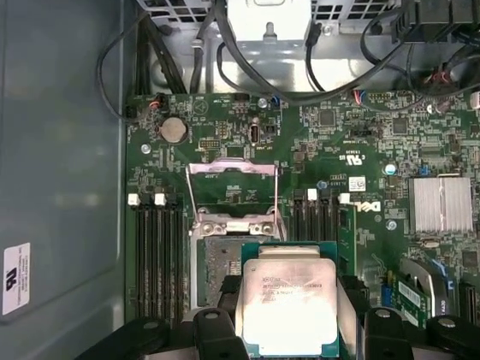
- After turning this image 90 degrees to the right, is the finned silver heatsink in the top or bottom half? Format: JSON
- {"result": "bottom"}
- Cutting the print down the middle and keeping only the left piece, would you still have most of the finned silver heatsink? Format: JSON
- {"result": "no"}
